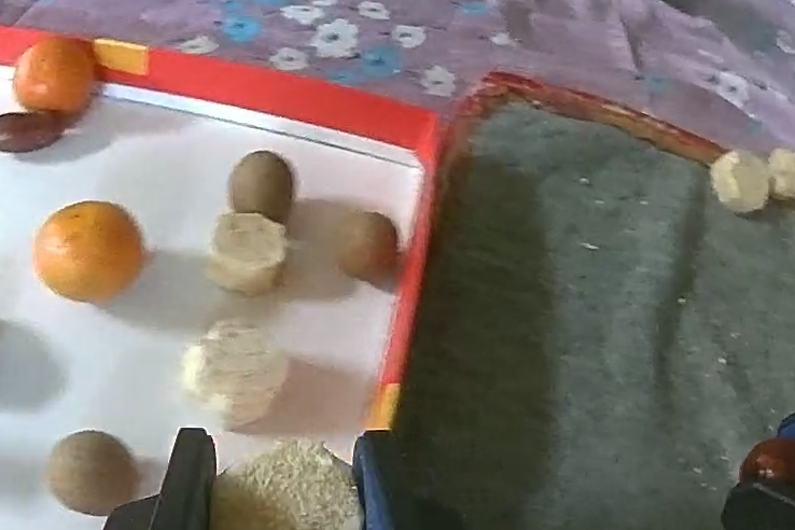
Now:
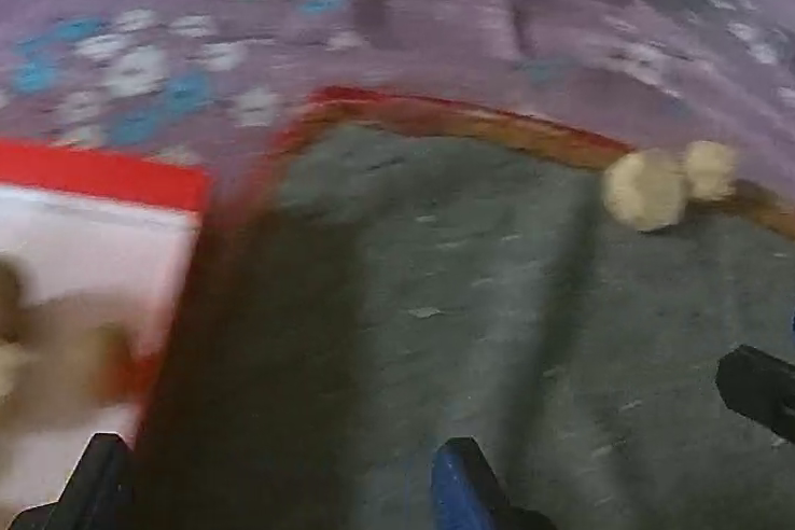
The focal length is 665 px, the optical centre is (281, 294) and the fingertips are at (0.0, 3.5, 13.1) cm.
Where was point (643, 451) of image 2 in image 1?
[745, 370]
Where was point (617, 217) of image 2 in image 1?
[719, 199]
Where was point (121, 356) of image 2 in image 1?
[382, 246]
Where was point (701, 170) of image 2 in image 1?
[781, 170]
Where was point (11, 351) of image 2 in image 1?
[271, 236]
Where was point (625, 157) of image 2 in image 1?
[724, 155]
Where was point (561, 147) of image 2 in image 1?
[676, 142]
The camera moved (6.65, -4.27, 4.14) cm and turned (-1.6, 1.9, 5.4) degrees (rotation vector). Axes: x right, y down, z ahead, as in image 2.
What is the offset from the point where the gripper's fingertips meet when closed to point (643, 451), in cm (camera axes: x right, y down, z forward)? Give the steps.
Match in image 1: (745, 370)
Lens distortion: too large to triangulate
Depth by eye ≈ 18.2 cm
Right of the camera ≈ 11.4 cm
Down from the camera ≈ 4.9 cm
From the fingertips = (right, down, depth) - fingertips = (11.4, 4.9, 18.2) - (0.0, 3.5, 13.1) = (11.4, 1.4, 5.1) cm
Is that point where the fingertips would close? no
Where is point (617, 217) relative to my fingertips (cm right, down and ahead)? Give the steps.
Match in image 1: (719, 199)
Lens distortion: too large to triangulate
Depth by eye ≈ 23.4 cm
Right of the camera ≈ 13.1 cm
Down from the camera ≈ -3.0 cm
From the fingertips = (right, down, depth) - fingertips = (13.1, -3.0, 23.4) - (0.0, 3.5, 13.1) = (13.1, -6.5, 10.3) cm
Is that point where the fingertips would close? no
